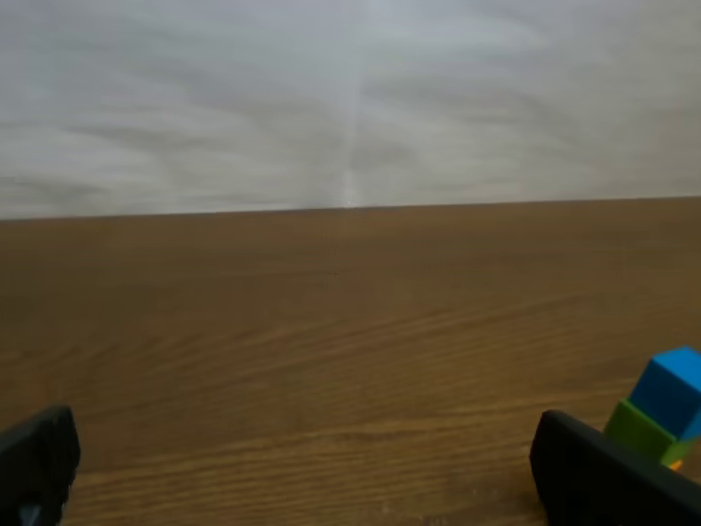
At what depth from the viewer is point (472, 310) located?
19.20 inches

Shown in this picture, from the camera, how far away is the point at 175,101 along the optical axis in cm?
53.8

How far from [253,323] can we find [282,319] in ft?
0.091

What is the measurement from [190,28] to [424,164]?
1.178ft

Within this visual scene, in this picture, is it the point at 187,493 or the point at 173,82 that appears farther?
the point at 173,82

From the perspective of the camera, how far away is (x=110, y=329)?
1.250 feet

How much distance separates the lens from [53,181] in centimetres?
52.9

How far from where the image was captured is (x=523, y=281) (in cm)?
55.7

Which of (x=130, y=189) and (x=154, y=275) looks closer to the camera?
(x=154, y=275)

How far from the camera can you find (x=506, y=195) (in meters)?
0.776

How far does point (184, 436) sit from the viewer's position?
0.300m

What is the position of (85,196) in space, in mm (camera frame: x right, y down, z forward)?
(-328, -82, 553)

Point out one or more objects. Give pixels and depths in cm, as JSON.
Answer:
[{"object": "pale wall", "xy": [310, 88], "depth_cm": 58.5}]

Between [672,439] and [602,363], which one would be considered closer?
[672,439]

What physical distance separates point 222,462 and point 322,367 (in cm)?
11.5

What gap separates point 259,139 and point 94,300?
0.290m

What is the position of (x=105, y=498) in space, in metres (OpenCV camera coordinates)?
(-0.139, 0.135, 0.254)

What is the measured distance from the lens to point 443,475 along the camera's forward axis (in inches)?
12.08
